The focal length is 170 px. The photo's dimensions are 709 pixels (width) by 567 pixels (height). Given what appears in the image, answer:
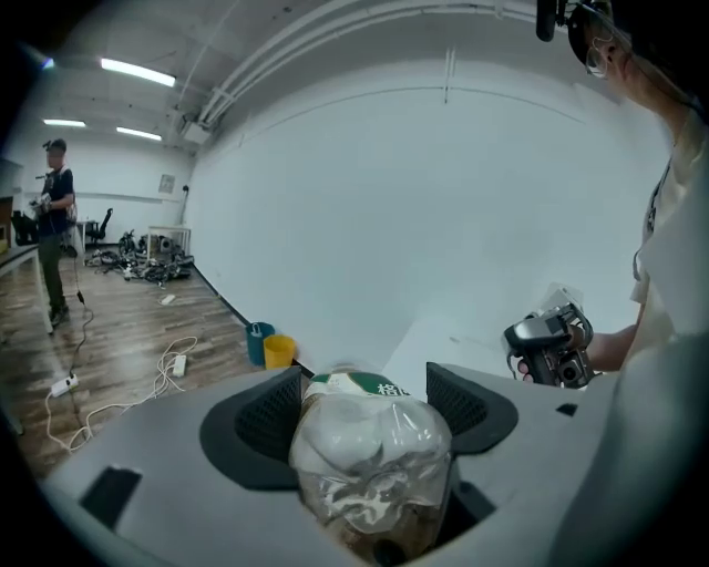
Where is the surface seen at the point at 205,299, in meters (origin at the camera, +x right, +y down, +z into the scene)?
(-2.265, 0.223, 1.910)

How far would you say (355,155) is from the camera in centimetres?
93.8

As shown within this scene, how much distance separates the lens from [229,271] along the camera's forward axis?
1.799 meters

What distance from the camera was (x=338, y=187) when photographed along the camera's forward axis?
3.313 ft

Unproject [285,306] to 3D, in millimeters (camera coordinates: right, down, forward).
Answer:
(-628, 181, 1297)

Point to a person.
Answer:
(53, 227)

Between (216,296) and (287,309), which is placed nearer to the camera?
(287,309)

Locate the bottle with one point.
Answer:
(371, 454)

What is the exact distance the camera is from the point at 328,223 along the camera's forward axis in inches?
41.67

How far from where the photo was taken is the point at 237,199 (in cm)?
168.5

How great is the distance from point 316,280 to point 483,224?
1.026 m

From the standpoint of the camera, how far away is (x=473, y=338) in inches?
27.99

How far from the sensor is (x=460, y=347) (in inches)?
24.32

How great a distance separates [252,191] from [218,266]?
1.239 metres

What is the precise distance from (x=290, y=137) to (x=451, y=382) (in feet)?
6.465

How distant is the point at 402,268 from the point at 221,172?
3445mm

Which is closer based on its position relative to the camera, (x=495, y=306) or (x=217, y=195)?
(x=495, y=306)

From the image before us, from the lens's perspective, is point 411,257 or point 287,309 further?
point 287,309

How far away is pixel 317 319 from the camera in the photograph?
1142mm
